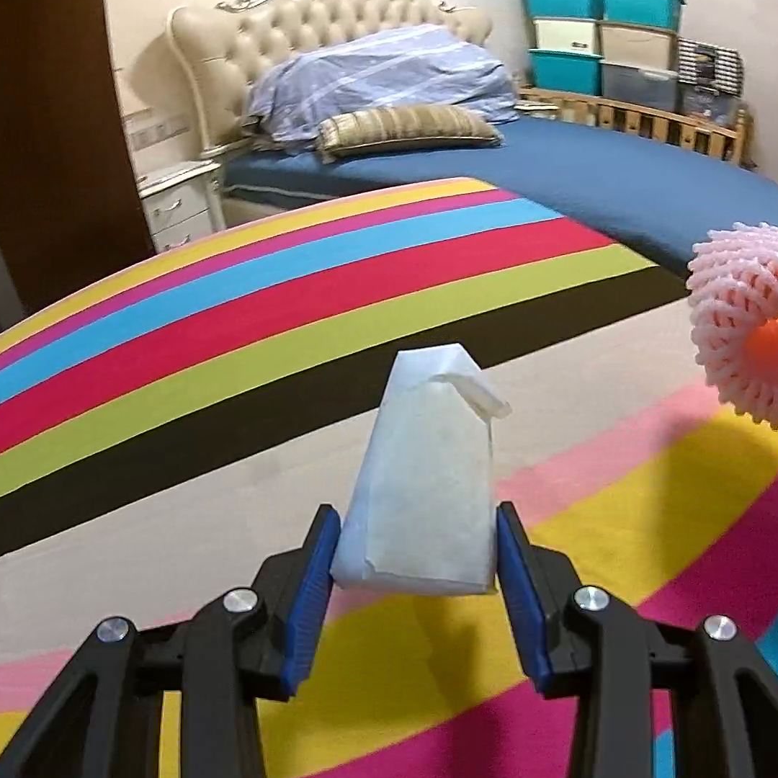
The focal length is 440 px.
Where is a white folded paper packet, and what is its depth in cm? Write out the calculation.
Pixel: (422, 480)
Edge pixels: (362, 462), (493, 475)
Size in pixels = sqrt((493 - 362)**2 + (475 - 462)**2) = 132 px
Actual size ~ 3.4 cm
Distance = focal length * actual size / size in pixels = 440 * 3.4 / 132 = 11.3 cm
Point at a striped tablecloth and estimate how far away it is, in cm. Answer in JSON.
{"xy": [145, 395], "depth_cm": 21.7}
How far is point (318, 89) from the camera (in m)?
1.277
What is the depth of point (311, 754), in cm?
9.6
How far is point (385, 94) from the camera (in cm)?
140.4
